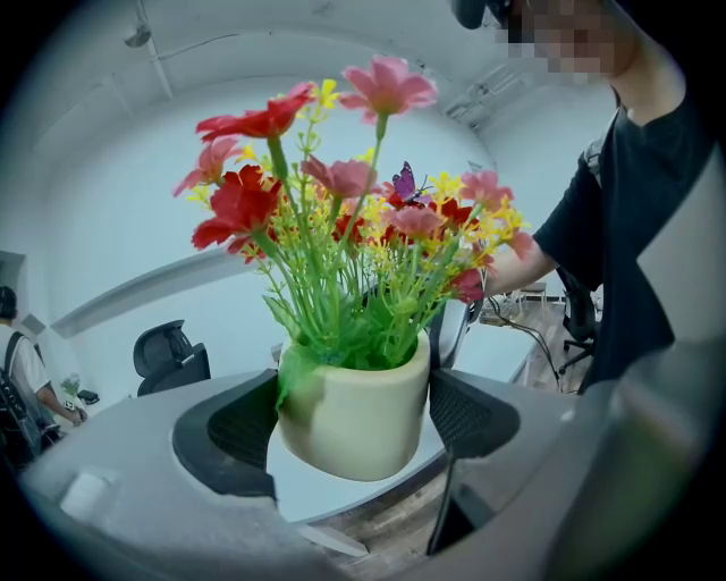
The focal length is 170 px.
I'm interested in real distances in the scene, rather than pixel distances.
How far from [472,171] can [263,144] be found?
227.6 centimetres

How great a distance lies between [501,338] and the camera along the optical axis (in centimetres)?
55.9

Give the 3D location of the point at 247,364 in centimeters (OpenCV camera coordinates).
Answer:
(-73.9, 51.5, 95.6)

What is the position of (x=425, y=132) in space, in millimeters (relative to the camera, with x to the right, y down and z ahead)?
(707, -1671, 1416)

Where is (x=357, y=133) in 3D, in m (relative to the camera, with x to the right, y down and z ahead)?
(-0.020, -1.236, 1.113)

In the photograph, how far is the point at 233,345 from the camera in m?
0.93

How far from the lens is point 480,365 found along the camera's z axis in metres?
0.47

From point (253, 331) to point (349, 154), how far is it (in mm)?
1409

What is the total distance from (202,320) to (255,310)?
0.37 m

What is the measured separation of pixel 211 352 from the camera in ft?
2.85

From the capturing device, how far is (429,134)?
4.707 ft

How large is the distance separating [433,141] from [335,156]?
48.98 inches

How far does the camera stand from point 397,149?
1.25 metres

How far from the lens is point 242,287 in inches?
38.02

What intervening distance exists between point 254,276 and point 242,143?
91.3cm

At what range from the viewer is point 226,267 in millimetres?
928

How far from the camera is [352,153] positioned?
3.591 feet
